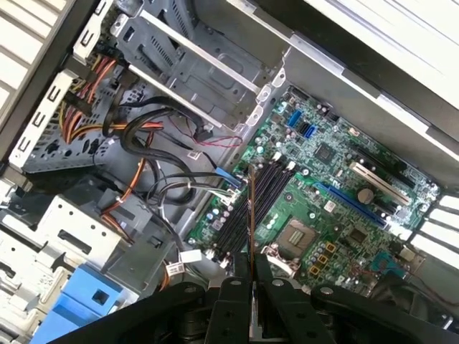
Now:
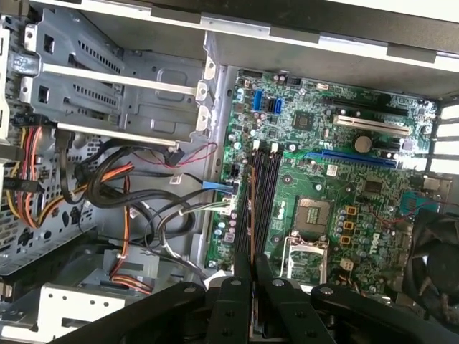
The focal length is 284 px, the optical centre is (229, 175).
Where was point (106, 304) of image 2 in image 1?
[104, 233]
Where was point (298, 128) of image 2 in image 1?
[318, 158]
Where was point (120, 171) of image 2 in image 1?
[152, 126]
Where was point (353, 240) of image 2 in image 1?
[320, 273]
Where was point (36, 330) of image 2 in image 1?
[34, 229]
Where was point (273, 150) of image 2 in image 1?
[289, 167]
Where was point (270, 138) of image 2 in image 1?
[290, 156]
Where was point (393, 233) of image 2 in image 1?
[356, 282]
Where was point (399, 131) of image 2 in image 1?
[400, 198]
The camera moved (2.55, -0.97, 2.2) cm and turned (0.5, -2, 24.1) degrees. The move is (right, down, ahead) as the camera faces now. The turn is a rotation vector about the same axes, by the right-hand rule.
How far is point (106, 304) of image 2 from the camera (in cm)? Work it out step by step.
Match in image 1: (104, 233)
Lens distortion: small
With the camera's turn undone = (104, 233) rotated by (-0.5, 2, -24.1) degrees = (150, 278)
Disparity in x = 150 - 106 = 44 px
Pixels from centre = 150 - 229 = -79 px
Depth = (focal length * move right - pixels from centre * move ahead) / disparity = (284 * 2.55 - (-79) * 2.2) / 44 = (724.2 - (-173.8)) / 44 = 898 / 44 = 20.4 cm
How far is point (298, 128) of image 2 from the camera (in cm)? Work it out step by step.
Match in image 1: (318, 158)
Lens distortion: small
With the camera's turn undone = (318, 158) rotated by (-0.5, 2, -24.1) degrees = (314, 123)
Disparity in x = 314 - 298 = 16 px
Pixels from centre = 314 - 229 = 85 px
Depth = (focal length * move right - pixels from centre * move ahead) / disparity = (284 * 2.55 - 85 * 2.2) / 16 = (724.2 - 187) / 16 = 537.2 / 16 = 33.6 cm
